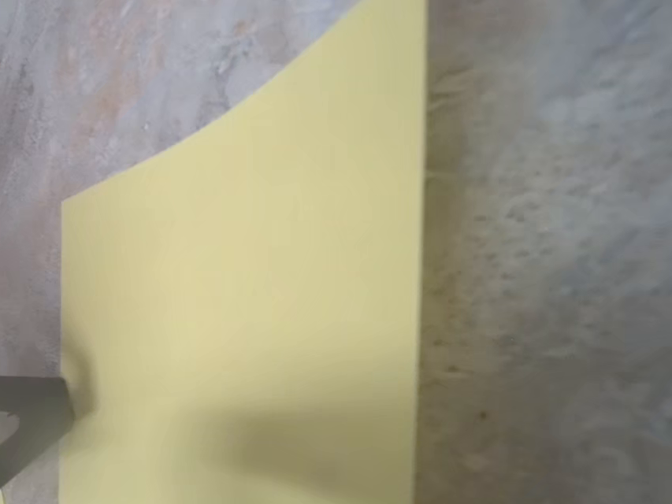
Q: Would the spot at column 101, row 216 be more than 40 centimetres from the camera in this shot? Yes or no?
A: no
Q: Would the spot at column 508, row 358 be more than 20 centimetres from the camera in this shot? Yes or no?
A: no
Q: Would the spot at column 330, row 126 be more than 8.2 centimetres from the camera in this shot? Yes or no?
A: yes
